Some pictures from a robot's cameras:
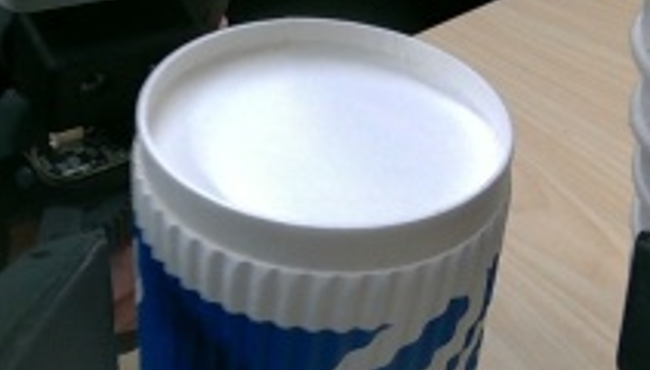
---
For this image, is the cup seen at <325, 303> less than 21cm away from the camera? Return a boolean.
true
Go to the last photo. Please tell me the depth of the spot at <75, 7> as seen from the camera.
16.2cm
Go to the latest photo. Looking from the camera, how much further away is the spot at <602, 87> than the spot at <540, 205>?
7.1cm
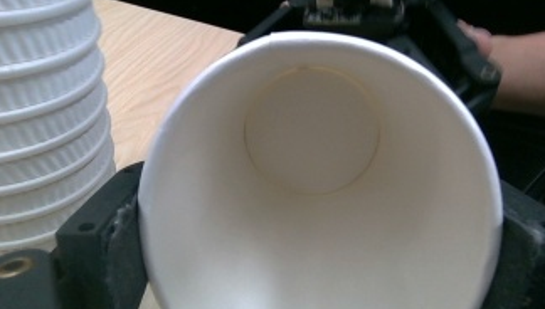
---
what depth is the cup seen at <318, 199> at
12.6cm
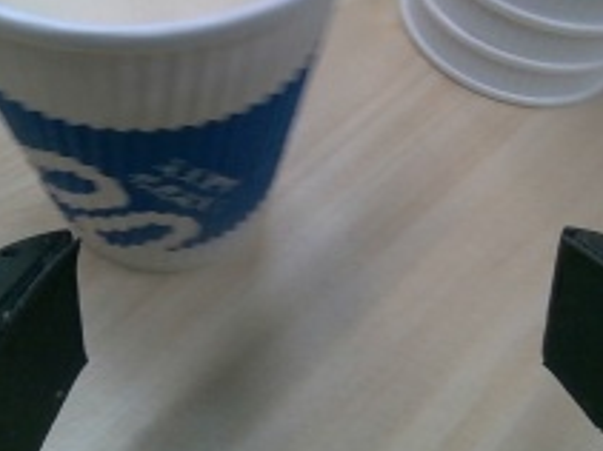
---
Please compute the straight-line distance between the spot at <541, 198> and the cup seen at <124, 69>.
13.9cm
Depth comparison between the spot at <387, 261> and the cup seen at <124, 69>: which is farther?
the spot at <387, 261>
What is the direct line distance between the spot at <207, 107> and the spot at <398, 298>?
8.6cm
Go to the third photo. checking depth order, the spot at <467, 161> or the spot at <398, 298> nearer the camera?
the spot at <398, 298>
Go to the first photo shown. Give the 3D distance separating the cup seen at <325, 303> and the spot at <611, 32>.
42.4cm
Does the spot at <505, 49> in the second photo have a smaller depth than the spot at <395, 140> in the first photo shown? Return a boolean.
false
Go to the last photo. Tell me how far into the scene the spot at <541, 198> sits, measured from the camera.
18.7cm
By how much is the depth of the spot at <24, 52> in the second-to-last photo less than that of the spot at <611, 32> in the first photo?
35.2cm
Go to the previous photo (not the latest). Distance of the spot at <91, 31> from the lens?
12.6cm
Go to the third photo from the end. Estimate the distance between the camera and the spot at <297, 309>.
9.5cm
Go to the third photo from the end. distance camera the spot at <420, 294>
9.7cm
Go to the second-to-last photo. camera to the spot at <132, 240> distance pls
7.5cm
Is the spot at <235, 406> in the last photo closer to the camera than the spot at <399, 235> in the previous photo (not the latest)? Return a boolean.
false
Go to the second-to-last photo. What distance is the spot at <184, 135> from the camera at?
7.9cm
